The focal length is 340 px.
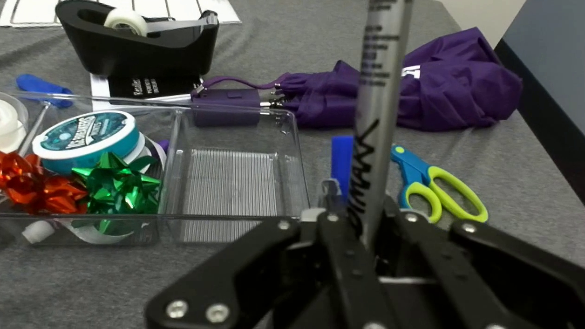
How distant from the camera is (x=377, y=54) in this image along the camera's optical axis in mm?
113

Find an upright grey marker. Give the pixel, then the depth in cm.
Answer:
(381, 86), 11.6 cm

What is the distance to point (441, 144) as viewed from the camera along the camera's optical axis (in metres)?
0.436

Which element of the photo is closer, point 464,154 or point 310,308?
point 310,308

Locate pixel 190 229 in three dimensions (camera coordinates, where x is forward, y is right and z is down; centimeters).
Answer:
(26.4, -7.9, 5.0)

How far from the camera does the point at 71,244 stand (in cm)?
26.5

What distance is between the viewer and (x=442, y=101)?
415 mm

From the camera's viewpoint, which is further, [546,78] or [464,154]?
[546,78]

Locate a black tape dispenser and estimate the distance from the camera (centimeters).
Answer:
(140, 49), 36.9 centimeters

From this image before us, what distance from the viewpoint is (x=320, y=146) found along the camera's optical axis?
39.6 centimetres

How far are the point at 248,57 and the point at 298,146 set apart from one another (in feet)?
0.714

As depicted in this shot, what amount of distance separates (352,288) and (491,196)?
371mm

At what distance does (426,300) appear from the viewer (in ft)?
0.291

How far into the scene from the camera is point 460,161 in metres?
0.421

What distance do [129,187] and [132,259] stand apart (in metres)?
0.059

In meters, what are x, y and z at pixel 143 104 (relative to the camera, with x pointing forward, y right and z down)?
(0.369, -0.160, -0.065)

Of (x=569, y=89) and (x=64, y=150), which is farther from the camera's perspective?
(x=569, y=89)

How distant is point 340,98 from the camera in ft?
1.299

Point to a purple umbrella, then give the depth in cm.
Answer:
(452, 95), 41.6 cm

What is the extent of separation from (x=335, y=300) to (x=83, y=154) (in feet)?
0.789
